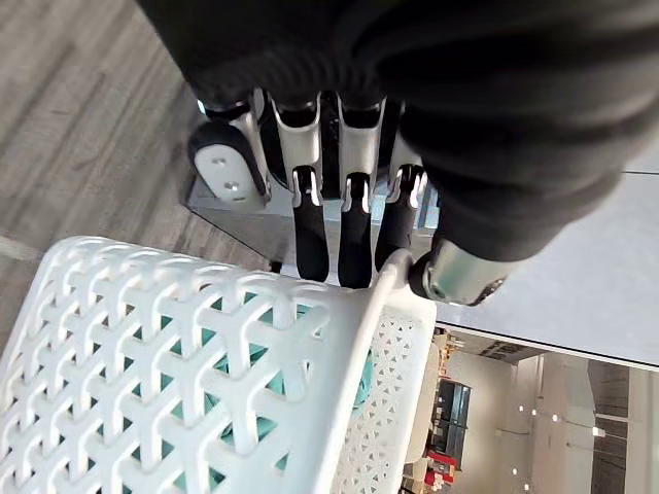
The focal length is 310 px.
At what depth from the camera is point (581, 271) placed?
907mm

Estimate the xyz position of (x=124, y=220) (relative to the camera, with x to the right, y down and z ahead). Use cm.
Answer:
(-50.9, -8.7, 75.1)

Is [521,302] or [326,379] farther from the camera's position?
[521,302]

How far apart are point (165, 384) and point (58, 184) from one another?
0.736 m

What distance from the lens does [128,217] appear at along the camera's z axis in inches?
29.94

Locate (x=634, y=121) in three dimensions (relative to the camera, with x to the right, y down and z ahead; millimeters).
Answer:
(42, -19, 43)

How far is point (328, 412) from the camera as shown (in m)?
0.085

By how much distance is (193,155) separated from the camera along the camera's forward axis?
0.094 m

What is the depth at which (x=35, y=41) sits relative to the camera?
553 millimetres

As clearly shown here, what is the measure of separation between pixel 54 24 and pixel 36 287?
732mm

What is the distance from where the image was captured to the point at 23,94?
1.804ft

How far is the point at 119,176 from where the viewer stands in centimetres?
73.1

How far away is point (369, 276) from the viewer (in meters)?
0.128

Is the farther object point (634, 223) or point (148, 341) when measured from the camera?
point (634, 223)

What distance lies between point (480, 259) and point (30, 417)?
179 mm

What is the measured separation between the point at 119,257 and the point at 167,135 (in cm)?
83.2

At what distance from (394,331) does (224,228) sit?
874mm

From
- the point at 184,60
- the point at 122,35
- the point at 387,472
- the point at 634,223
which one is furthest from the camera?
the point at 634,223

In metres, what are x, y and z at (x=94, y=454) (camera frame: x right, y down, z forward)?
(-0.087, 0.071, 0.111)

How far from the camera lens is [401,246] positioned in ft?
0.421

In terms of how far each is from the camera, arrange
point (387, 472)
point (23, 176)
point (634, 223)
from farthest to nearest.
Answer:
point (634, 223) → point (23, 176) → point (387, 472)

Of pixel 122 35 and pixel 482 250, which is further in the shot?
pixel 122 35

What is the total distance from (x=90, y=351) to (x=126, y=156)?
775 mm
